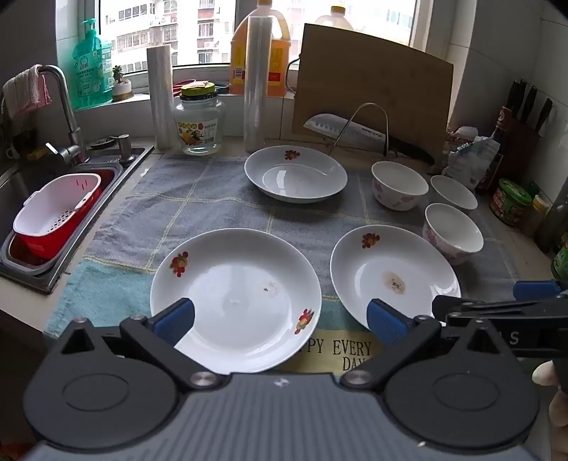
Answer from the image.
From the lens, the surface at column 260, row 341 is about 26 centimetres away.
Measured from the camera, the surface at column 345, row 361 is 25 centimetres away.
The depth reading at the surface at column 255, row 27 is 38 centimetres.
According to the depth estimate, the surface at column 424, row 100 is 47 centimetres from the camera.
